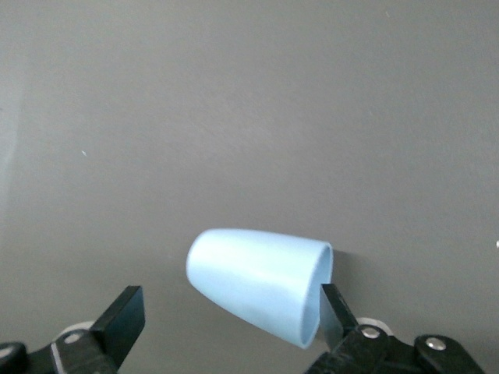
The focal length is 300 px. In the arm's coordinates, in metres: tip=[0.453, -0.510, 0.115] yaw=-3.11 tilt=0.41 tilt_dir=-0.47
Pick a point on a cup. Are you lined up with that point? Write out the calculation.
Cup: at (266, 276)
Going straight down, the gripper lands at: (262, 286)
Offset right in the image: about 0.003 m
Offset up in the image: about 0.006 m
Image right, in the arm's axes = (cos(yaw), sin(yaw)) = (cos(-3.11), sin(-3.11)) = (-1.000, -0.032)
Image up, in the arm's axes = (-sin(yaw), cos(yaw)) = (0.032, -1.000)
Move = offset right * image right + offset up * image up = 0.003 * (-1.000, -0.032) + 0.006 * (0.032, -1.000) = (-0.003, -0.006) m
Target = tip + move = (0.453, -0.510) + (-0.003, -0.006) = (0.450, -0.516) m
Distance to move = sqrt((-0.003)^2 + (-0.006)^2) = 0.007 m
Lined up (within 0.02 m)? 0.007 < 0.02, so yes
